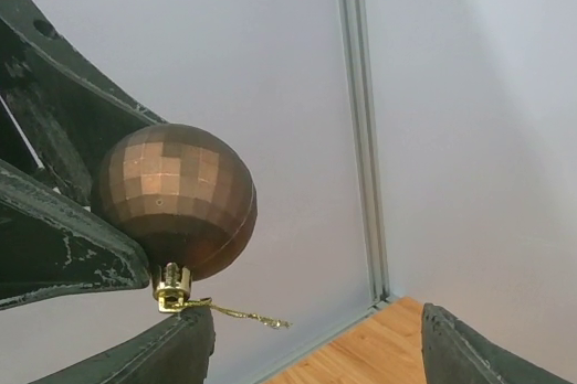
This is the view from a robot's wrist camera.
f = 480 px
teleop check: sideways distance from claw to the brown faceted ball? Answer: Left 1.4 inches.
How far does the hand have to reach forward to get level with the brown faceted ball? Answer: 0.4 inches.
